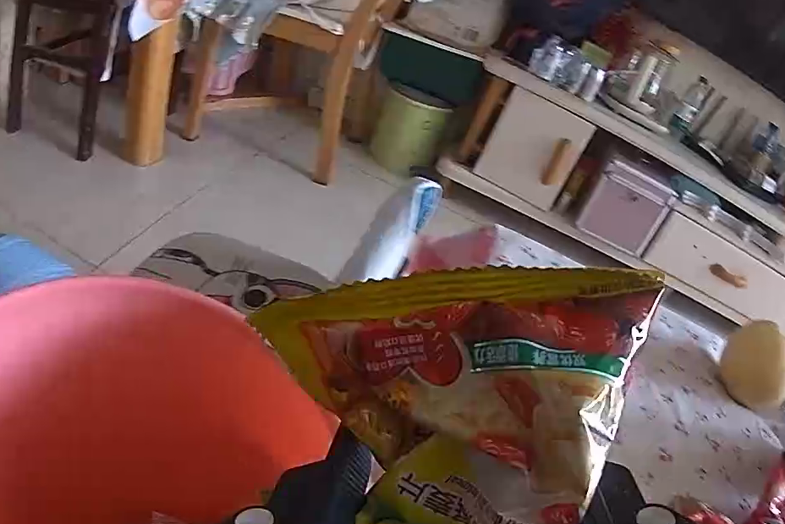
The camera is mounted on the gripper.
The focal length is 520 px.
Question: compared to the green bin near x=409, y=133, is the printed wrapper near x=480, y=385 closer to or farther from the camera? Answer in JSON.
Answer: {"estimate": "closer"}

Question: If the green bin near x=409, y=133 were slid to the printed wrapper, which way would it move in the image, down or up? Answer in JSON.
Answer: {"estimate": "down"}

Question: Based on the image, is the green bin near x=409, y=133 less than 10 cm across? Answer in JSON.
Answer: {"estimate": false}

